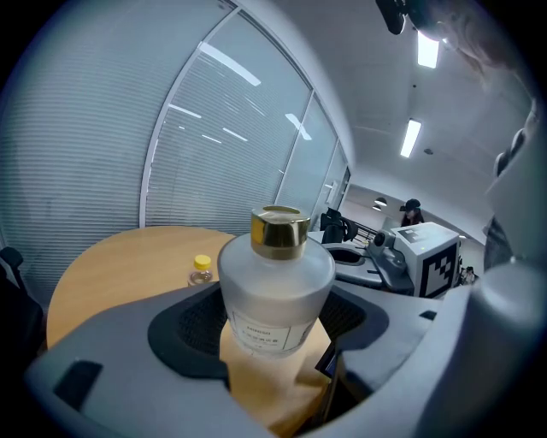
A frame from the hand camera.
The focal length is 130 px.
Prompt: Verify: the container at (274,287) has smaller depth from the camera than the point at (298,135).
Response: Yes

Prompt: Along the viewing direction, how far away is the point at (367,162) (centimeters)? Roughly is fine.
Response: About 310 cm

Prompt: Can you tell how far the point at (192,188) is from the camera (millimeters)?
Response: About 714 mm

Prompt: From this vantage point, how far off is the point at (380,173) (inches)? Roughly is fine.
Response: About 116 in

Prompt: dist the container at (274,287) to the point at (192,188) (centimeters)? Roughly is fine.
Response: About 86 cm

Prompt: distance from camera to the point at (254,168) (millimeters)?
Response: About 991 mm

